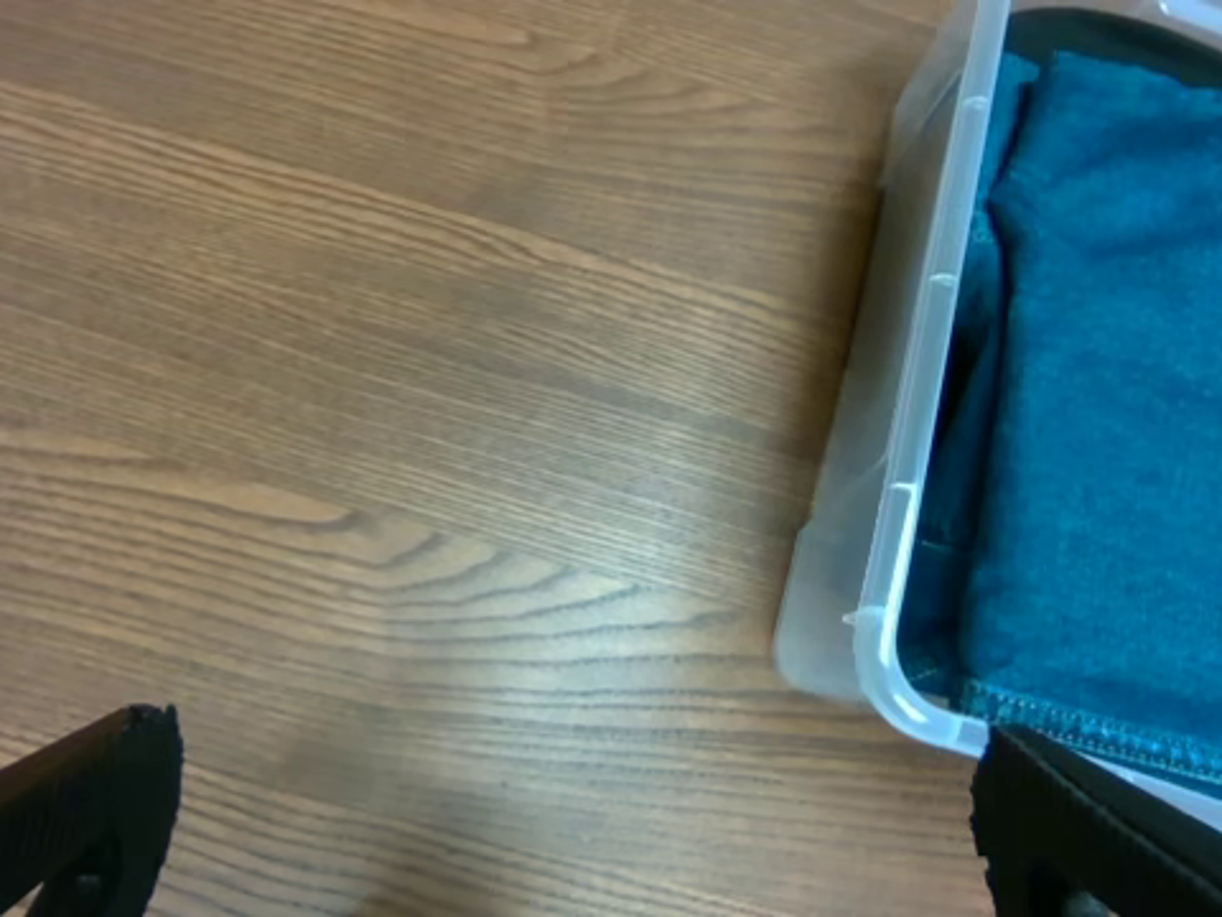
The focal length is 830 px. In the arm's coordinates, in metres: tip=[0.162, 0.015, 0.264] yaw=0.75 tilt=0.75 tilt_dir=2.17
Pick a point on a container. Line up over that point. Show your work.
Container: pixel (877, 513)
Spot straight below the gripper: (479, 713)
Gap right in the picture ~ 0.120 m
Gap up in the picture ~ 0.064 m
Picture right, in the arm's axes = (cos(yaw), sin(yaw)) = (cos(0.75), sin(0.75)) = (0.732, 0.682)
Picture up, in the arm's axes = (-sin(yaw), cos(yaw)) = (-0.682, 0.732)
Move = gap right * picture right + gap up * picture up = 0.120 * (0.732, 0.682) + 0.064 * (-0.682, 0.732) = (0.044, 0.129) m
Target = tip + move = (0.162, 0.015) + (0.044, 0.129) = (0.206, 0.144) m
Length of the move = sqrt(0.044**2 + 0.129**2) = 0.136 m
Lined up to begin with (within 0.02 m)? 0.136 >= 0.02, so no
